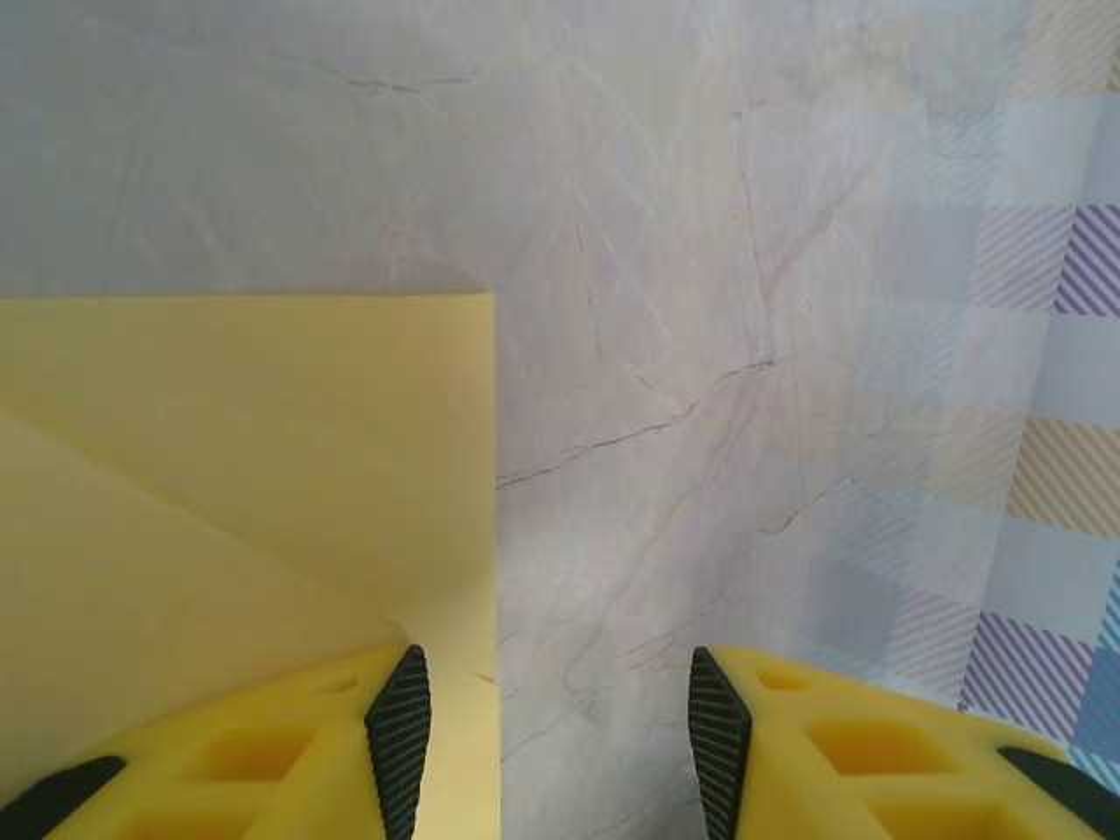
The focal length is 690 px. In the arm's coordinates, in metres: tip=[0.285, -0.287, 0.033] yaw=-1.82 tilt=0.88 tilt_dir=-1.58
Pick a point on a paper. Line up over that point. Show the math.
Paper: pixel (245, 455)
Where the gripper would land: (464, 634)
Gap right in the picture: about -0.029 m
Gap up in the picture: about 0.036 m
Picture right, in the arm's axes = (cos(yaw), sin(yaw)) = (cos(-1.82), sin(-1.82)) = (-0.247, -0.969)
Picture up, in the arm's axes = (-sin(yaw), cos(yaw)) = (0.969, -0.247)
Move = gap right * picture right + gap up * picture up = -0.029 * (-0.247, -0.969) + 0.036 * (0.969, -0.247) = (0.042, 0.019) m
Goal = tip + move = (0.285, -0.287) + (0.042, 0.019) = (0.327, -0.268) m
Distance to move = sqrt(0.042^2 + 0.019^2) = 0.046 m
Lined up before moving (within 0.02 m)? 0.046 >= 0.02, so no
